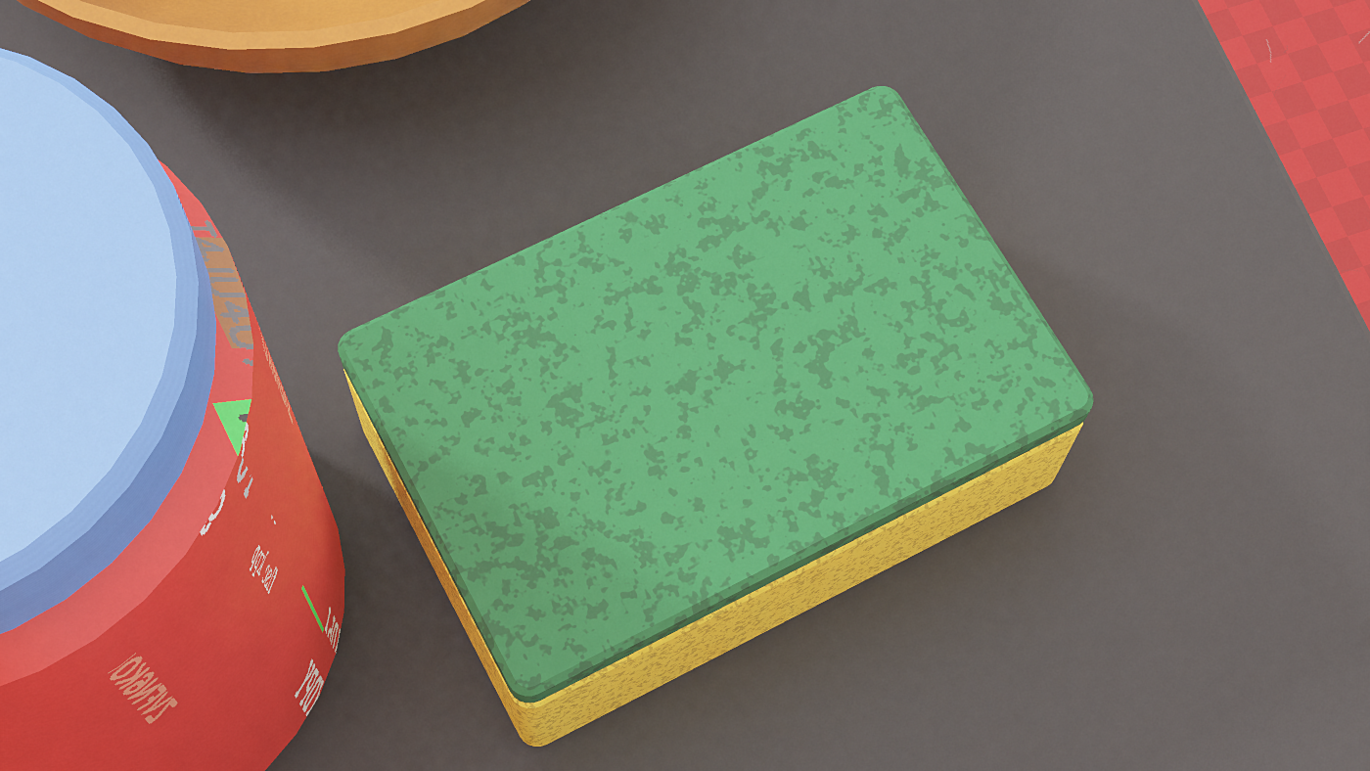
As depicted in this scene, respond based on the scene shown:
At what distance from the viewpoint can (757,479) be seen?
31.2 centimetres

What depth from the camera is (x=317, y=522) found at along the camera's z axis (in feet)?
1.001

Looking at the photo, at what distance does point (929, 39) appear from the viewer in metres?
0.380

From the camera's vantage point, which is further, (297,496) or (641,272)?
(641,272)

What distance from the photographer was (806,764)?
0.331m

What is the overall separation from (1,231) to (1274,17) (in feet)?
3.935

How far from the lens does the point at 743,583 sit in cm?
30.7

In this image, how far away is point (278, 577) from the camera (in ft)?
0.928

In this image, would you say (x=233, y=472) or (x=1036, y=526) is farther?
(x=1036, y=526)

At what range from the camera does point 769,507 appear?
1.019ft

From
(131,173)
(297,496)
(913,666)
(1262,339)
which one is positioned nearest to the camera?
(131,173)

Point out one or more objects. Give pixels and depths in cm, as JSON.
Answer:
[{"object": "sponge", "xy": [711, 409], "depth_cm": 31.6}]

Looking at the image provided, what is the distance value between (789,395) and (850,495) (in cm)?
1.8

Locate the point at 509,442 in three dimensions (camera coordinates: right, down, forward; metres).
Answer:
(-0.025, 0.008, 0.313)

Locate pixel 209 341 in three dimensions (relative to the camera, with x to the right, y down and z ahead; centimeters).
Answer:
(-5.3, -0.5, 24.3)

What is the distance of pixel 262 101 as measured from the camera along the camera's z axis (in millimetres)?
372

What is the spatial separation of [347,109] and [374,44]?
39mm
